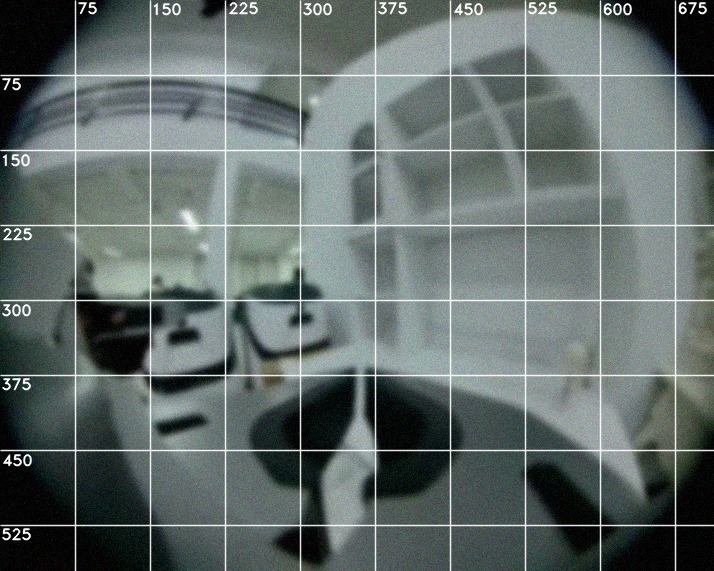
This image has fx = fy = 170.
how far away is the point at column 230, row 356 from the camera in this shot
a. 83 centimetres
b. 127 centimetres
a
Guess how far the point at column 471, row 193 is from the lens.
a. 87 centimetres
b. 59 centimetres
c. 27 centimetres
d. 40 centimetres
b
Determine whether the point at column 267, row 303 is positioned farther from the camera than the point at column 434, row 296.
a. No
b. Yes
b
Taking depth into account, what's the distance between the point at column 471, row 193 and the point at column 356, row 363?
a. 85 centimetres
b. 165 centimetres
a
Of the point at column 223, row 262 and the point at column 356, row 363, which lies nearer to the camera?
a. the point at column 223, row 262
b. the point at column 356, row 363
b
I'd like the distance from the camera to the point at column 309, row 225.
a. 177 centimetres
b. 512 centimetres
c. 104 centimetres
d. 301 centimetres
a
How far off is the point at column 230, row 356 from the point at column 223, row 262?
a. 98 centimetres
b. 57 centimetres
a
